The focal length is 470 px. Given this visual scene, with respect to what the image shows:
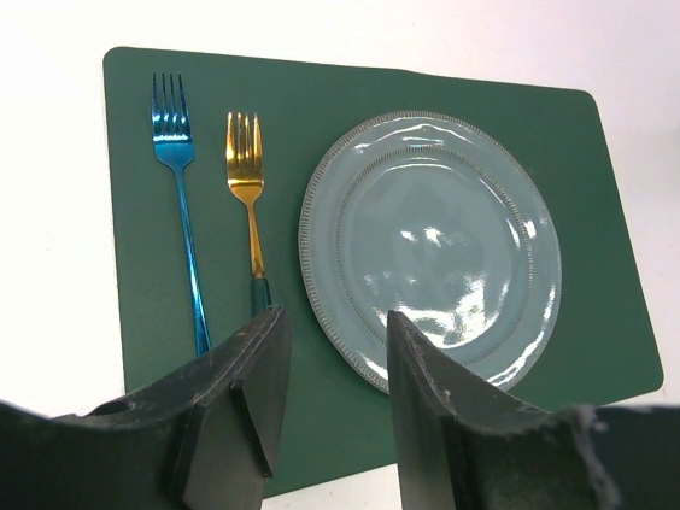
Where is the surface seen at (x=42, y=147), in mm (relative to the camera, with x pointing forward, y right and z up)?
(285, -178, 64)

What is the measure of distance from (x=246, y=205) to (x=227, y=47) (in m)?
0.120

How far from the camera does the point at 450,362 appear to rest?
9.7cm

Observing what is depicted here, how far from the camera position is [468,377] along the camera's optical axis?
88 mm

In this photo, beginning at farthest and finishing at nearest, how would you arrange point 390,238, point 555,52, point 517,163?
point 555,52 → point 517,163 → point 390,238

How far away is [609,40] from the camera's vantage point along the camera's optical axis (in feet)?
1.661

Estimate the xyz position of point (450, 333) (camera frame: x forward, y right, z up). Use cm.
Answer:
(34.5, 8.1, -5.8)

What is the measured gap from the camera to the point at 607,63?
0.497 metres

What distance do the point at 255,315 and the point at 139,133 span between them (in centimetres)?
13.9

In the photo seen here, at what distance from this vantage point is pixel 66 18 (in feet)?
1.008

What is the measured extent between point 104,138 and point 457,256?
0.259 m

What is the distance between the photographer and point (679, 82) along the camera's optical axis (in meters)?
0.538

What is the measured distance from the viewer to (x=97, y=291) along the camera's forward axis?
0.913 feet

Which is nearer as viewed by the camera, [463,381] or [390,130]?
[463,381]

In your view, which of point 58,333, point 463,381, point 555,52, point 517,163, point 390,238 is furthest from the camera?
point 555,52

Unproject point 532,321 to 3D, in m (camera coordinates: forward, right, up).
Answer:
(0.365, 0.151, -0.052)

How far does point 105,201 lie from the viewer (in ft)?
0.955

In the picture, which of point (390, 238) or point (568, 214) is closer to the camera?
point (390, 238)

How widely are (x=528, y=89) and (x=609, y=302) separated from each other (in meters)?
0.211

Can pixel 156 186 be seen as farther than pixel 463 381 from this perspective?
Yes

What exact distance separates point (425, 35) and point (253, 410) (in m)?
0.397

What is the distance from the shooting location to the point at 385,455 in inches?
12.51

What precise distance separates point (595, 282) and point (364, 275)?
0.762ft
